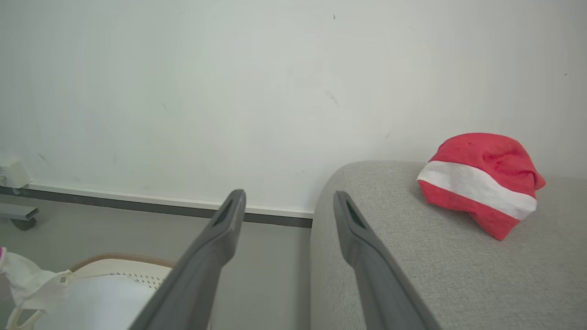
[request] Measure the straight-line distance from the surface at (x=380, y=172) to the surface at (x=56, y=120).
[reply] 896 millimeters
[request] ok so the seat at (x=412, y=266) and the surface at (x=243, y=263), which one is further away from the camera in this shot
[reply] the surface at (x=243, y=263)
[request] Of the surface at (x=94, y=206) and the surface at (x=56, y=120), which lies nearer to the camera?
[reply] the surface at (x=56, y=120)
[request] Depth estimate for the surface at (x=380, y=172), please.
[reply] 416 millimeters
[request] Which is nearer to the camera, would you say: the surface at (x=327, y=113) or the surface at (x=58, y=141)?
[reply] the surface at (x=327, y=113)
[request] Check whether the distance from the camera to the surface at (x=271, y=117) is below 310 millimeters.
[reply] nope
